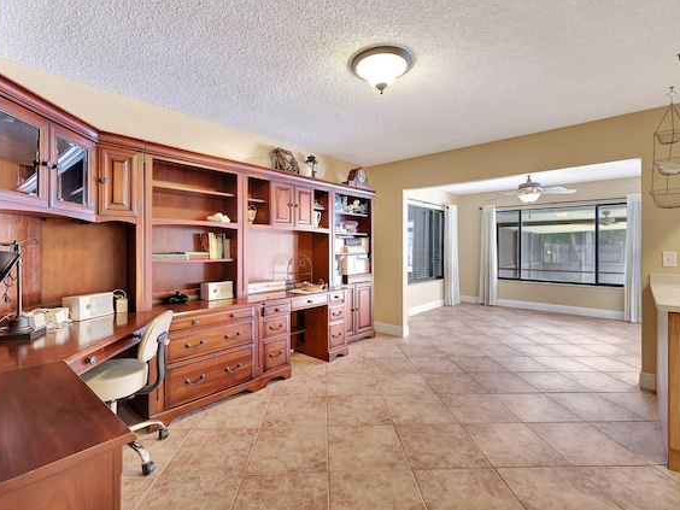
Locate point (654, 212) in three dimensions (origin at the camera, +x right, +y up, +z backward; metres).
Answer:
(2.82, 0.38, -2.93)

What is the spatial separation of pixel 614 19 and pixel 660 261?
2.18m

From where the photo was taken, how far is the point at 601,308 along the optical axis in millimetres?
5870

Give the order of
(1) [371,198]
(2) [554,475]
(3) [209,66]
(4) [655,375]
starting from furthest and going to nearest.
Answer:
(1) [371,198]
(4) [655,375]
(3) [209,66]
(2) [554,475]

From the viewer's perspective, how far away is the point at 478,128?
11.2ft

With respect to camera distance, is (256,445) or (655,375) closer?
(256,445)

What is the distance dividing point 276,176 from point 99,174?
1555mm

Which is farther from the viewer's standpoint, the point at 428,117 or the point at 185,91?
the point at 428,117

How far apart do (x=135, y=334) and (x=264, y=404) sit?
1177mm

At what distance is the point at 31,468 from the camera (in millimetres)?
706

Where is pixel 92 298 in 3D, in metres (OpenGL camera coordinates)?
(-1.75, -0.31, -2.24)

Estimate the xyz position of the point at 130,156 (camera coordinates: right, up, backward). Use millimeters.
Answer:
(-1591, 751, -2414)

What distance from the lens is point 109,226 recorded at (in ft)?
8.35

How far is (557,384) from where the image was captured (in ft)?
10.2

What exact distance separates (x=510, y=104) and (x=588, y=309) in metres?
4.97

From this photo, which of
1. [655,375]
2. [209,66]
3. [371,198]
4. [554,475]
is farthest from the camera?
[371,198]

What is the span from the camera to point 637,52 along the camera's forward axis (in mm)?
2115

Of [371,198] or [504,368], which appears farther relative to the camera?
[371,198]

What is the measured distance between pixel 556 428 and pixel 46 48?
432 centimetres

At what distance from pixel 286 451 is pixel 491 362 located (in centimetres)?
261

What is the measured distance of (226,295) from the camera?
3.08m

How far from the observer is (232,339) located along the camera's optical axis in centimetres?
275

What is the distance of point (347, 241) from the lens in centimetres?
444
